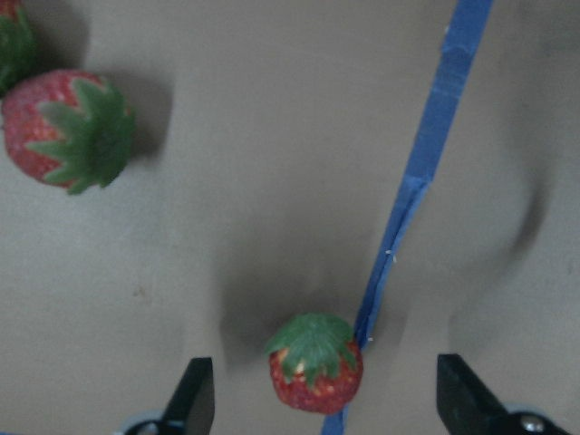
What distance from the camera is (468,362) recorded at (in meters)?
0.159

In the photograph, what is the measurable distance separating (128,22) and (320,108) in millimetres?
60

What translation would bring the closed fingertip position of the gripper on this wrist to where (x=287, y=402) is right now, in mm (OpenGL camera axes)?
(-13, 0, 28)

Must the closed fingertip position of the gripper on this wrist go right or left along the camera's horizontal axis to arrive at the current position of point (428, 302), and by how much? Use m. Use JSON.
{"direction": "right", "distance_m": 0.037}

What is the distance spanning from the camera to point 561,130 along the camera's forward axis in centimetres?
13.3

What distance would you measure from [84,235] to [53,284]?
0.071ft

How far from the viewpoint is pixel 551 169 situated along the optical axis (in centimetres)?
13.7

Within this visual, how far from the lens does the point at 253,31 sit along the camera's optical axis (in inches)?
4.74

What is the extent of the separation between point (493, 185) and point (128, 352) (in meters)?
0.139

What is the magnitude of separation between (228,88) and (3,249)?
91 millimetres

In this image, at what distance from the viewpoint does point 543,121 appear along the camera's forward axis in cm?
13.2

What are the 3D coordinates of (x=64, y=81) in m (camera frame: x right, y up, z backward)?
(-0.055, 0.034, -0.103)

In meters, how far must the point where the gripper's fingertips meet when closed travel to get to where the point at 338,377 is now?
0.034

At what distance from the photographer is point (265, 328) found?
0.496 feet

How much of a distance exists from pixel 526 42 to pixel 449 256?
0.070 meters

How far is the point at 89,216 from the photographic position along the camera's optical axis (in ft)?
0.444

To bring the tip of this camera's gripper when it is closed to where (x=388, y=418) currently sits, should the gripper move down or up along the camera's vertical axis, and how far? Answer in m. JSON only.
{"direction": "down", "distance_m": 0.021}

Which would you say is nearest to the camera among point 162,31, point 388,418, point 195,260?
point 162,31

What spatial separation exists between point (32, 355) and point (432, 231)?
0.483 feet

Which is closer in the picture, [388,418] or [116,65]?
[116,65]

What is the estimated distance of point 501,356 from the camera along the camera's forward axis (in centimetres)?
15.9

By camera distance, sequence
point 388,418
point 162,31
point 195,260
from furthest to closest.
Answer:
point 388,418, point 195,260, point 162,31

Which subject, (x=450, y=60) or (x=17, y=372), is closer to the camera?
(x=450, y=60)

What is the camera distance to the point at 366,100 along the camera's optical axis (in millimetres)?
128

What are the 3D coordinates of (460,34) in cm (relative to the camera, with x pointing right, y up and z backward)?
(5.0, 5.4, -12.3)

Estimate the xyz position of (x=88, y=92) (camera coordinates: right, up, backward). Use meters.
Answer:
(-0.050, 0.031, -0.104)
